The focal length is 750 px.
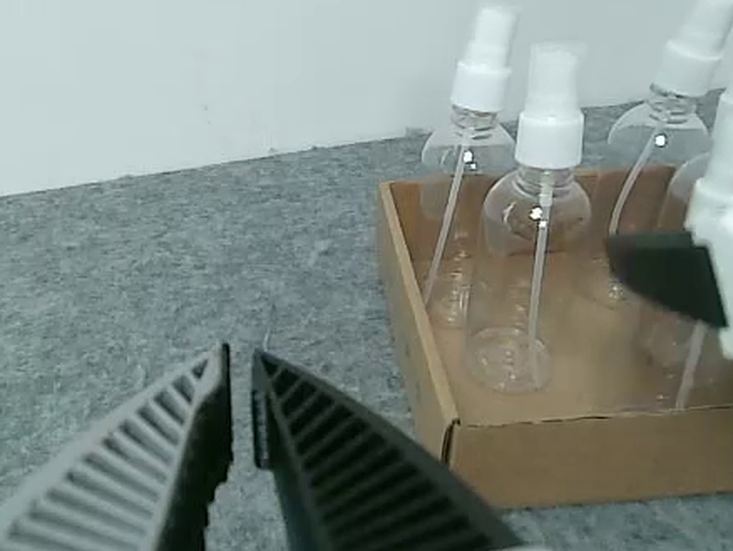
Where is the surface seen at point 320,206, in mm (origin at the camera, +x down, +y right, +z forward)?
(-46, -31, 499)

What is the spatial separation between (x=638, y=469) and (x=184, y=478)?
0.235 metres

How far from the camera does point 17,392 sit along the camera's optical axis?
14.54 inches

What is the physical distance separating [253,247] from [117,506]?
381 millimetres

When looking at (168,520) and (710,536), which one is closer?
(168,520)

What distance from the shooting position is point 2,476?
0.331m

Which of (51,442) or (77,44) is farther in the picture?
(77,44)

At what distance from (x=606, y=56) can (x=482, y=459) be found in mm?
454

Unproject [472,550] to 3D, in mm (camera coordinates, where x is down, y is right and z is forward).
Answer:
(30, 11, 85)

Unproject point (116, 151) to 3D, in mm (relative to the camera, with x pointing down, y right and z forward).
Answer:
(-98, -198, 581)

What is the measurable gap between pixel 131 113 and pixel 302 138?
0.453ft

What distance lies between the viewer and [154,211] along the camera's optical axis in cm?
49.9

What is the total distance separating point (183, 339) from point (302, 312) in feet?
0.216

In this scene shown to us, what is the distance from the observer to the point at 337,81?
23.28 inches

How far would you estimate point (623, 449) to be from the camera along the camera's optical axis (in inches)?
11.12

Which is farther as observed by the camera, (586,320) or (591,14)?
(591,14)

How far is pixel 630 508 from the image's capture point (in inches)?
11.80

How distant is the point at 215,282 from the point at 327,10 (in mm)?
238

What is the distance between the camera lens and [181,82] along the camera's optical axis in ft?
1.848

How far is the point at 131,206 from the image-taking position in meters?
0.502

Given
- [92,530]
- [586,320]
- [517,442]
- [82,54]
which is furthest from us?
[82,54]

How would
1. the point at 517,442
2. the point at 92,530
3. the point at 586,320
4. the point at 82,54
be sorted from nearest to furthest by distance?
the point at 92,530 → the point at 517,442 → the point at 586,320 → the point at 82,54

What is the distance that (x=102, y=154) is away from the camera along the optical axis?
0.579m
